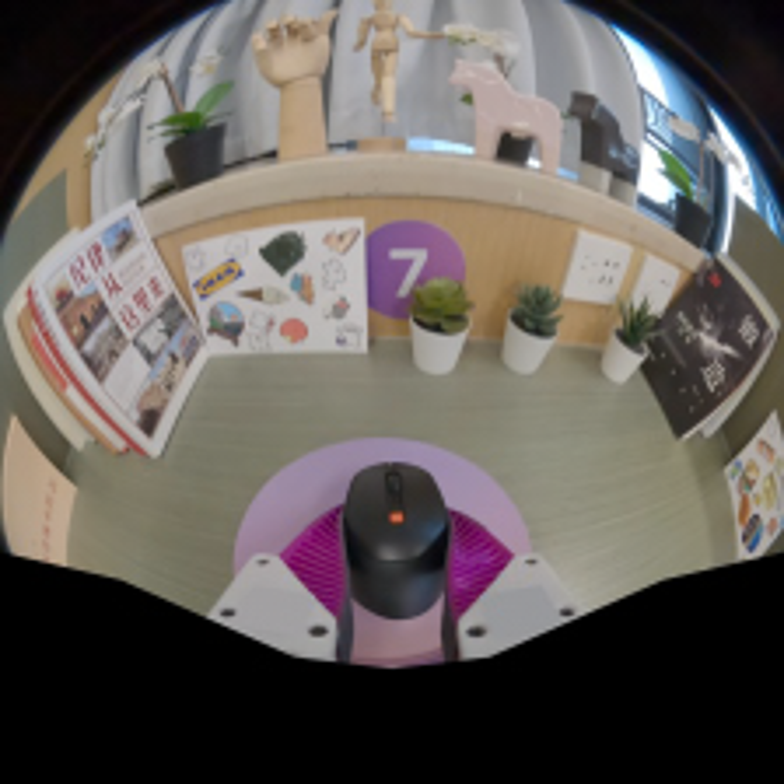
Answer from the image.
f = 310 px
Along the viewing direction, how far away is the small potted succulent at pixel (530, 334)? 304 mm.
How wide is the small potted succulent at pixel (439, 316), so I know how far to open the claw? 55 mm.
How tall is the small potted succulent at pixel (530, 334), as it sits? 92 mm.
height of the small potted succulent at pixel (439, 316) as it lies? 92 mm.
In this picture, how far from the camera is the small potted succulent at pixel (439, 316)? 289 mm.
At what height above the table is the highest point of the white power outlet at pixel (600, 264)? 155 mm.
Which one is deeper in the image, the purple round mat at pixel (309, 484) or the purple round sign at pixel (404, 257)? The purple round sign.
